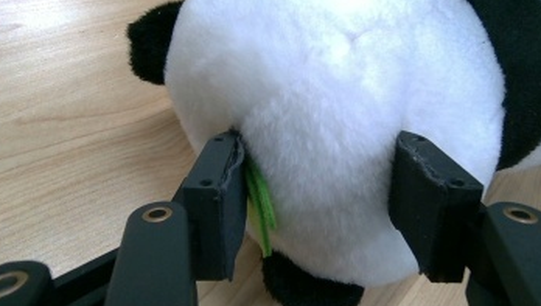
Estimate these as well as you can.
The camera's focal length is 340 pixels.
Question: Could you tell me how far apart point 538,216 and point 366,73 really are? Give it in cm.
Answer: It's about 5.9 centimetres.

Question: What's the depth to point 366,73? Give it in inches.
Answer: Depth: 4.1 inches.

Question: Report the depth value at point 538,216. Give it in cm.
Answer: I'd say 6.6 centimetres.

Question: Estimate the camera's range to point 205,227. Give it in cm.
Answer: It's roughly 7.6 centimetres from the lens.

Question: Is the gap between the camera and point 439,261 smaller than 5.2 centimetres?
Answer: No.

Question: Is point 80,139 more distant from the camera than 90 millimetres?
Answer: Yes.

